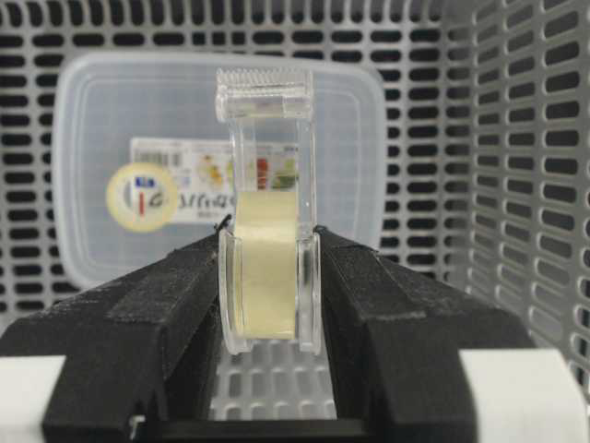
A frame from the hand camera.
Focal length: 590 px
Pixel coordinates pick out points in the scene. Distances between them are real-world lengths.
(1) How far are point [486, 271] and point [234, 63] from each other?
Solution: 237 mm
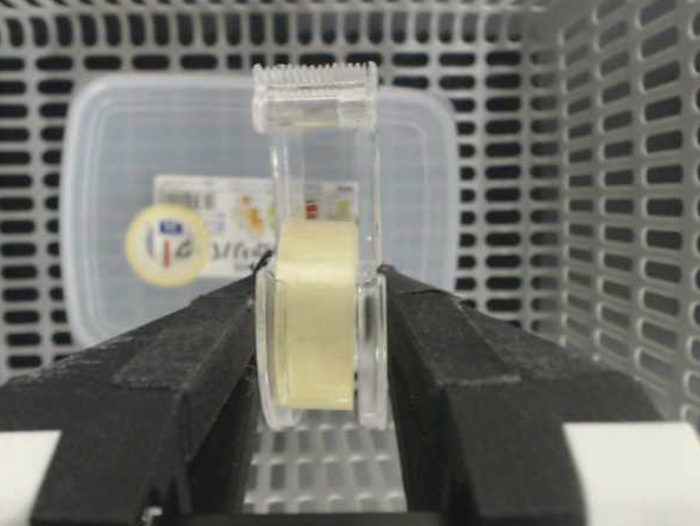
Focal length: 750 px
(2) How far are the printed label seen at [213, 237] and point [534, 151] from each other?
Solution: 224 mm
